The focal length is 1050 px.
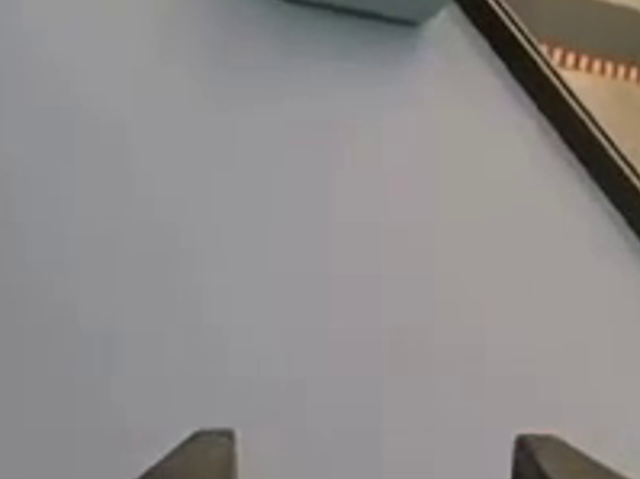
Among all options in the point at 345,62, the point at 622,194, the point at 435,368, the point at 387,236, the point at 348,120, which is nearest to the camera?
the point at 435,368

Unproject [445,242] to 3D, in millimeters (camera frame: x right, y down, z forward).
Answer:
(59, 2, 500)

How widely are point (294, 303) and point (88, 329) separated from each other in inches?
3.68

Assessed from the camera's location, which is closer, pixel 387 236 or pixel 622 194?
pixel 387 236

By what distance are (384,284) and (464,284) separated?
0.050 m

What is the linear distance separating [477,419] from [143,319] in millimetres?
146

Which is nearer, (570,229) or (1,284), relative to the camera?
(1,284)

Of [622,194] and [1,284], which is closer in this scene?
[1,284]

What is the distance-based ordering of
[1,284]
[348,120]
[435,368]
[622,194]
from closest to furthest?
[1,284] < [435,368] < [348,120] < [622,194]

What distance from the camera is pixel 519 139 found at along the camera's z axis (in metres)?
0.620

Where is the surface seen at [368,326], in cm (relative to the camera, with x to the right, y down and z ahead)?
(1.9, 3.6, 42.7)

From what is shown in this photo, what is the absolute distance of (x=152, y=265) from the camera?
1.260ft

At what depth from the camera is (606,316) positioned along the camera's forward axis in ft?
1.742

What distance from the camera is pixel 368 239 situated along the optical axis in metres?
0.468

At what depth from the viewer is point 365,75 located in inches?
22.50

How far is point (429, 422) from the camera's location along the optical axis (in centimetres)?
40.6

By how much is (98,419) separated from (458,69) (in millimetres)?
389

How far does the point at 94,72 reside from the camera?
0.447 m

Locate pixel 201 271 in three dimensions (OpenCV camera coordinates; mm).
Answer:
(-45, 12, 395)

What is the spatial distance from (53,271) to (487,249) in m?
0.236

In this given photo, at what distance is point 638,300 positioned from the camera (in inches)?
22.04

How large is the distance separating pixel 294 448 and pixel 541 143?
334mm

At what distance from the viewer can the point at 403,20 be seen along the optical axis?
2.086ft
